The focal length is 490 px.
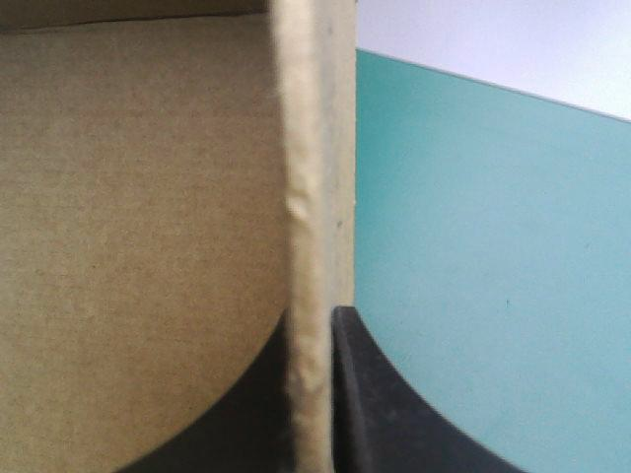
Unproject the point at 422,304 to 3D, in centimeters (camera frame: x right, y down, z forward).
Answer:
(9.7, 8.1, 43.8)

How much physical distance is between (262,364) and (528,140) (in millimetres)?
464

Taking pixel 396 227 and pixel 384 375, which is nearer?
pixel 384 375

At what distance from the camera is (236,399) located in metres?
0.08

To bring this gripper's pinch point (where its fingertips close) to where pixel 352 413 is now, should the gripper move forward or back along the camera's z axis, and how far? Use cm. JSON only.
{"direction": "back", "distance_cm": 4.6}

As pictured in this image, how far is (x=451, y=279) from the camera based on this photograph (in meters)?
0.44

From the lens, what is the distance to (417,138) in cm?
51.2

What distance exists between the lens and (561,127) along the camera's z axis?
18.97 inches

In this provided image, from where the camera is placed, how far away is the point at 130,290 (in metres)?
0.20

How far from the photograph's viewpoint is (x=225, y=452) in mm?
63

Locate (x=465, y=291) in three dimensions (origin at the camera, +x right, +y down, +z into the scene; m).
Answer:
(0.135, 0.069, 0.437)

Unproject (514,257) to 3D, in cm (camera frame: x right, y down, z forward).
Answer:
(18.0, 4.0, 44.1)

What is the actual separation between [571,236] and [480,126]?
139mm

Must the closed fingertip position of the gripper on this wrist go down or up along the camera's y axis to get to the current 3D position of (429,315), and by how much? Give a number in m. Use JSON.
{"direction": "down", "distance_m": 0.059}

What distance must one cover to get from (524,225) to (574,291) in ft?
0.23

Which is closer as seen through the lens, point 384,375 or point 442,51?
point 384,375

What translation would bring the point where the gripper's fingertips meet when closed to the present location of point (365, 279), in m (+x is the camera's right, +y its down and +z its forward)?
(0.046, 0.030, 0.335)

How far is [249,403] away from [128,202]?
0.479 ft

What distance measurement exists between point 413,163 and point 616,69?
213mm

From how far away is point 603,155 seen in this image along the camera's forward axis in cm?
46.3

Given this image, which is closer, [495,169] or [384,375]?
[384,375]

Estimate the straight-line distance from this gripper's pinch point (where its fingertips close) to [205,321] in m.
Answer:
0.09

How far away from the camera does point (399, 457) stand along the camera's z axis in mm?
62

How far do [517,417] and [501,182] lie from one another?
0.689 ft

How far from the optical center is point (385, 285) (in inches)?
17.76
